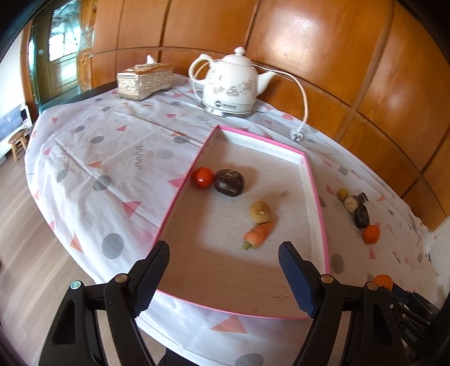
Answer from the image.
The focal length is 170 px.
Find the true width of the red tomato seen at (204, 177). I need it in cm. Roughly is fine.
about 3 centimetres
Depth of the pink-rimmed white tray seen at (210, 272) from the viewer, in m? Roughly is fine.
about 0.16 metres
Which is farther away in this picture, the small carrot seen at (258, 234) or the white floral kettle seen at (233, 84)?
the white floral kettle
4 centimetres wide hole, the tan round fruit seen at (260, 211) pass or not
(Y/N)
Y
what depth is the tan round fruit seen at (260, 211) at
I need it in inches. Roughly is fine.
about 8 inches
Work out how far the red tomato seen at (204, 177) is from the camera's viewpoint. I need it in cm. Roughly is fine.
about 22 centimetres
